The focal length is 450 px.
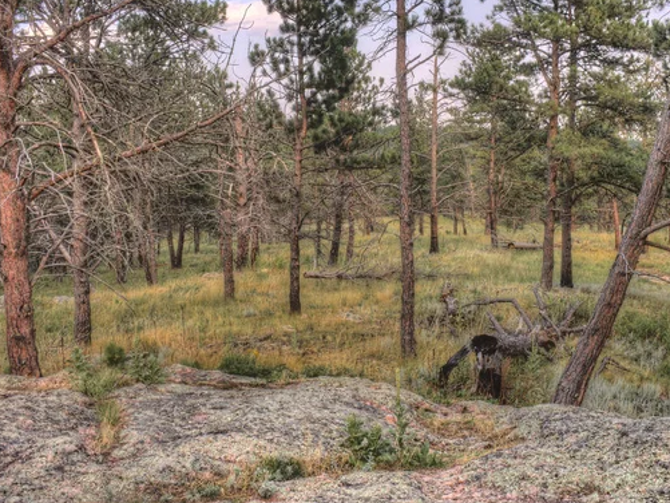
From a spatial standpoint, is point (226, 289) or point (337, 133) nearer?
point (337, 133)

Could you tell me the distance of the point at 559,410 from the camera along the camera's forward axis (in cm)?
385

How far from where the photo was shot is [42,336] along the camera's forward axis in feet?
36.9

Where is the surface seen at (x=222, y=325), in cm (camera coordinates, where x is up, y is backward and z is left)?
(-196, -1186, 296)

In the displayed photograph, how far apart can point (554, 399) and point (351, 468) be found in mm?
4317

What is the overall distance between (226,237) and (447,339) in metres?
8.35

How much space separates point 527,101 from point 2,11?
13628mm

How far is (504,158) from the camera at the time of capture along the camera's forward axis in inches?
702

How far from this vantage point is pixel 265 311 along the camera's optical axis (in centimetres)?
1386

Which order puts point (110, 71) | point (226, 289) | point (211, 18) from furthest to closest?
point (226, 289)
point (211, 18)
point (110, 71)

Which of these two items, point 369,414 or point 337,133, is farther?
point 337,133

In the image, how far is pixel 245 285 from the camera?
58.8 ft

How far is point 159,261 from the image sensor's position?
115 feet

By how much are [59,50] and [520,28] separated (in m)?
13.4

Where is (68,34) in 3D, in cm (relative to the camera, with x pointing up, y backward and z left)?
(216, -449, 264)

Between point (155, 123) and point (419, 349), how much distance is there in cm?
669

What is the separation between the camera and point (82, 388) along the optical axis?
4.57 meters

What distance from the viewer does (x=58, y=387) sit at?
4.76 meters

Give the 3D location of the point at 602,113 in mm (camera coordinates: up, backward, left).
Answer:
(4538, -14571, -8778)

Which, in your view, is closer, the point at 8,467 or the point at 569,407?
the point at 8,467

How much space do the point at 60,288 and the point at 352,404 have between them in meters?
26.8

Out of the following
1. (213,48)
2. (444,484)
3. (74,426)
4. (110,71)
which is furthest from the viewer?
(110,71)

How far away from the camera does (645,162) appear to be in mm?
10434
